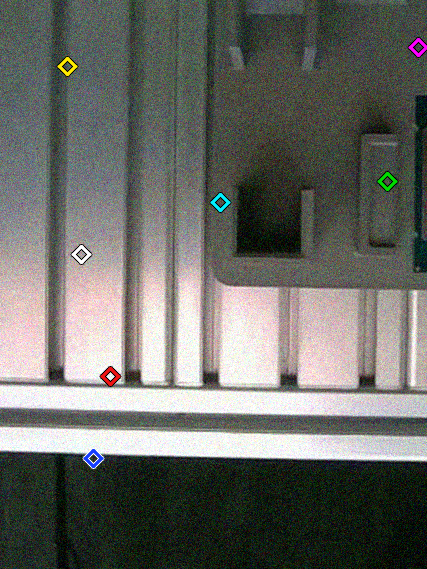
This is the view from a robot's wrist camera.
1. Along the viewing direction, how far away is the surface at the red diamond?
In this image, the depth of the surface at the red diamond is roughly 0.327 m.
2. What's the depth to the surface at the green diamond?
By my estimate, the surface at the green diamond is 0.288 m from the camera.
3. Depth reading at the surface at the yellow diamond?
From the lens, the surface at the yellow diamond is about 0.311 m away.
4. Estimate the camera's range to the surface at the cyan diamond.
Along the camera's viewing axis, the surface at the cyan diamond is 0.308 m out.
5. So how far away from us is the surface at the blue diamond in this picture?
From the lens, the surface at the blue diamond is about 1.231 m away.
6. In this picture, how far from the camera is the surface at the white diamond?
Along the camera's viewing axis, the surface at the white diamond is 0.321 m out.
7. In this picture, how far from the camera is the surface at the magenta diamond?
The range from the camera to the surface at the magenta diamond is 0.288 m.
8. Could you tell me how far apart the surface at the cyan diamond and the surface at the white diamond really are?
The actual distance between the surface at the cyan diamond and the surface at the white diamond is close to 0.076 m.
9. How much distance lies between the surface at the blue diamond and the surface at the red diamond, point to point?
Between the surface at the blue diamond and the surface at the red diamond, the distance is 0.963 m.
